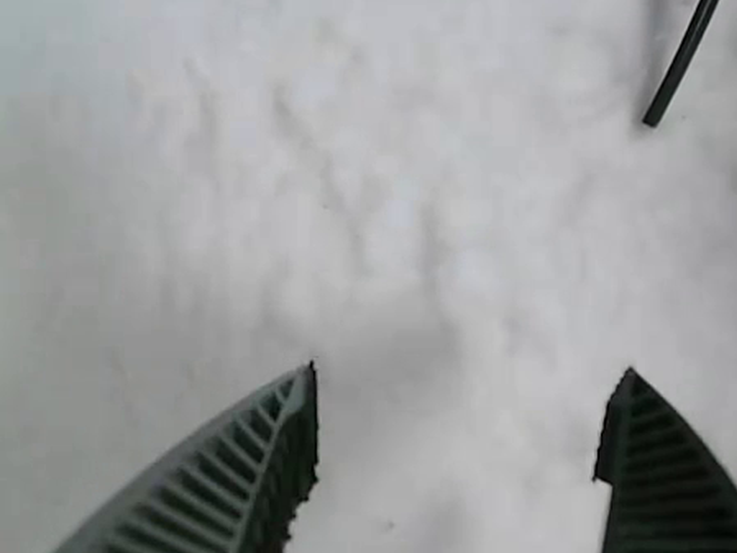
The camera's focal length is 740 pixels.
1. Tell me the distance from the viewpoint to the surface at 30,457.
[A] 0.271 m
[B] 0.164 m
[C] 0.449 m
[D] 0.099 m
B
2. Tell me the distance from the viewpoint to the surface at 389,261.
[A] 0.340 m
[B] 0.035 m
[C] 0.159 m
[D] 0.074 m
C
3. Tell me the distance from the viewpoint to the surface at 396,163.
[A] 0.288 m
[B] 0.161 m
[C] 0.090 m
B
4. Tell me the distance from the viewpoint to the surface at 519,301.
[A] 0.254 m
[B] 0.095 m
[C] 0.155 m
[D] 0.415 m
C
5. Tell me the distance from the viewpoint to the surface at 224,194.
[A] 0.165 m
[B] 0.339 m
A
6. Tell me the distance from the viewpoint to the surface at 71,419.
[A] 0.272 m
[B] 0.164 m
B
